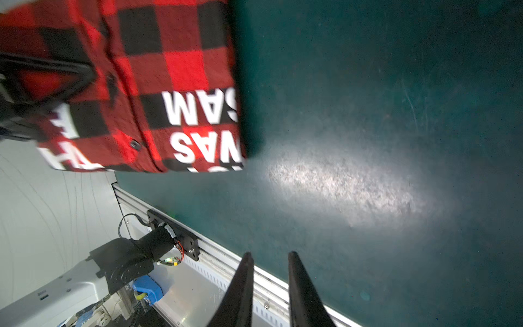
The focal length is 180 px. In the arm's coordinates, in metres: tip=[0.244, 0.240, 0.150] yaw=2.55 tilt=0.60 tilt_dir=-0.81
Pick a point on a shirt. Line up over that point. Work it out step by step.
Shirt: pixel (158, 84)
Where the gripper would land: (331, 169)
Offset right in the image ≈ -0.181 m
Offset up in the image ≈ 0.083 m
Image right, in the arm's axes = (cos(yaw), sin(yaw)) = (cos(2.55), sin(2.55)) = (-0.830, 0.558)
Image up, in the arm's axes = (-sin(yaw), cos(yaw)) = (-0.558, -0.830)
Move = offset right * image right + offset up * image up = -0.181 * (-0.830, 0.558) + 0.083 * (-0.558, -0.830) = (0.104, -0.170) m
New position = tip + move = (0.244, 0.240) + (0.104, -0.170) = (0.348, 0.070) m
Length of the move = sqrt(0.104^2 + (-0.170)^2) = 0.199 m
Lined up before the move (within 0.02 m)? 0.199 >= 0.02, so no
